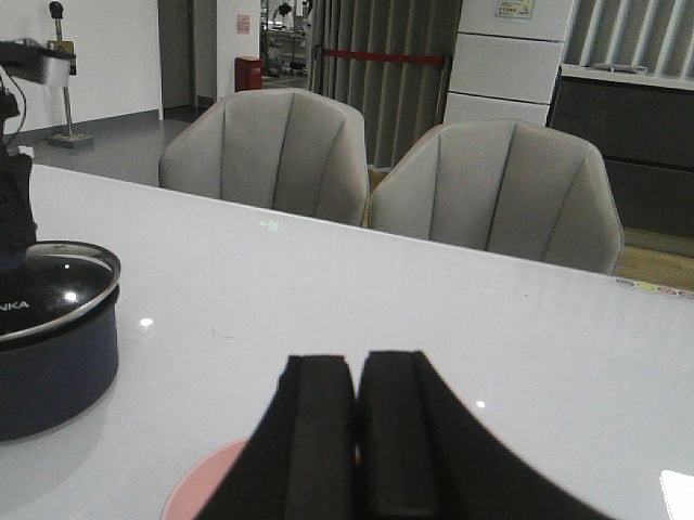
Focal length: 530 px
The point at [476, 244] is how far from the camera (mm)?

Close to 1098 millimeters.

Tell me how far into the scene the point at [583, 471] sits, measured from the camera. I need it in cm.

Estimated at 43.6 centimeters.

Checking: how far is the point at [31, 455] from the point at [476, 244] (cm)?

Just about 87.2 centimeters.

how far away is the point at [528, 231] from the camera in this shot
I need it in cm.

The depth is 104.3 centimeters.

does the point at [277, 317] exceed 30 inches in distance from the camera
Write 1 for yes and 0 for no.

0

